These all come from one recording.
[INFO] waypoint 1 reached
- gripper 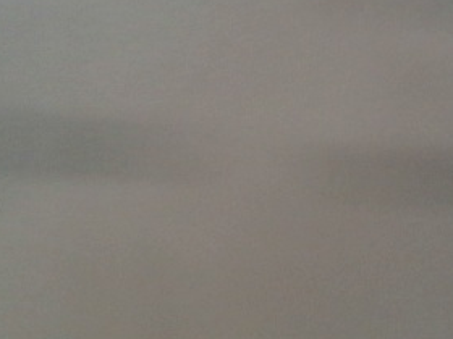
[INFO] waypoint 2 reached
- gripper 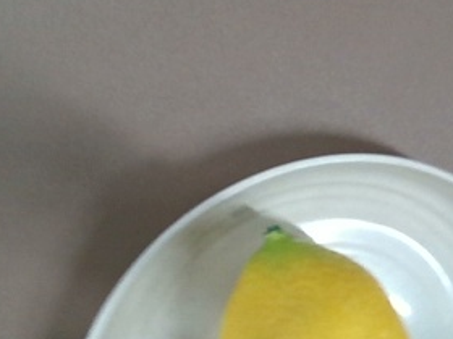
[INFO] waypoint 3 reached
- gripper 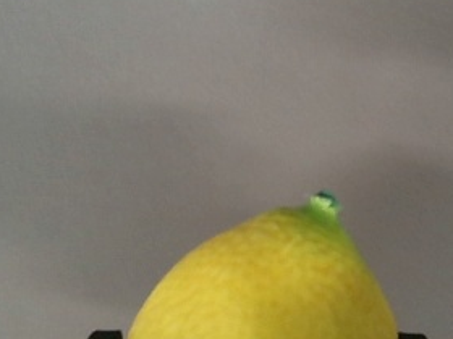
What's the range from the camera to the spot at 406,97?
The camera is separated from the spot at 406,97 by 0.208 m.
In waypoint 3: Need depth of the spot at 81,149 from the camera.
The image puts the spot at 81,149 at a depth of 0.235 m.
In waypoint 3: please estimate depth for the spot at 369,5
Seen from the camera, the spot at 369,5 lies at a depth of 0.200 m.
